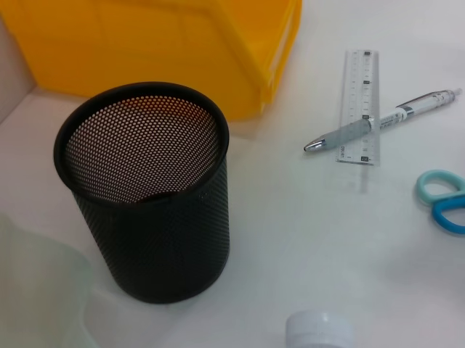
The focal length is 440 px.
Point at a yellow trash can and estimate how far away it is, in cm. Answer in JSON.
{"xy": [225, 48], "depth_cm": 29.4}
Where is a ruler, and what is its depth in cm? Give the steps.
Position in the image: (359, 130)
Edge pixels: (342, 108), (378, 108)
Span in the image = 378 - 342 = 36 px
Real span: about 2.8 cm
Distance from the camera = focal length * real span / span in the image = 440 * 2.8 / 36 = 34.2 cm
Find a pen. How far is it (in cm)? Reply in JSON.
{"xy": [429, 101], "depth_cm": 36.4}
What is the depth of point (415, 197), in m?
0.311
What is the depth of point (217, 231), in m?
0.240
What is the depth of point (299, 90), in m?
0.388
